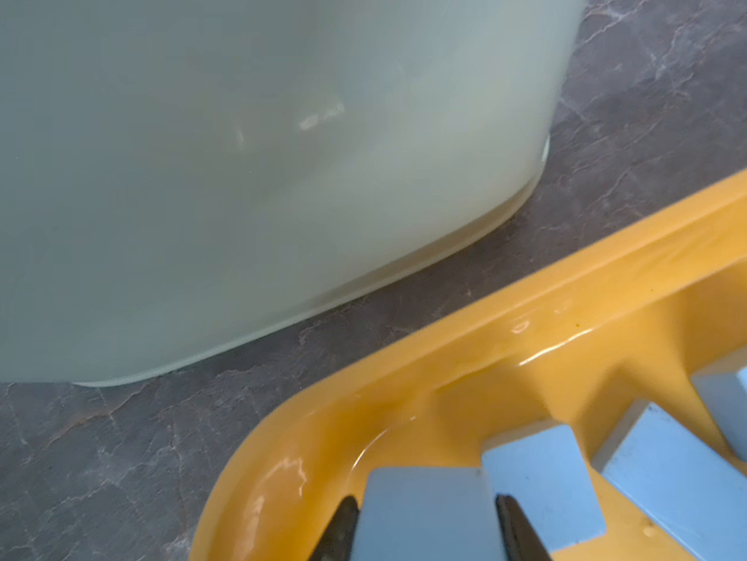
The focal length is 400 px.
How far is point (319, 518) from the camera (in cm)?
14.3
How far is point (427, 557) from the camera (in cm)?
7.5
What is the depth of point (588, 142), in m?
0.171
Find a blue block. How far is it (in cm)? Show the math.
Position in the image: (704, 503)
Edges: (681, 543), (738, 472)
Apparent size = sqrt((738 - 681)^2 + (543 - 472)^2) = 91 px
Real size: about 2.7 cm
Depth = focal length * real size / apparent size = 400 * 2.7 / 91 = 11.9 cm
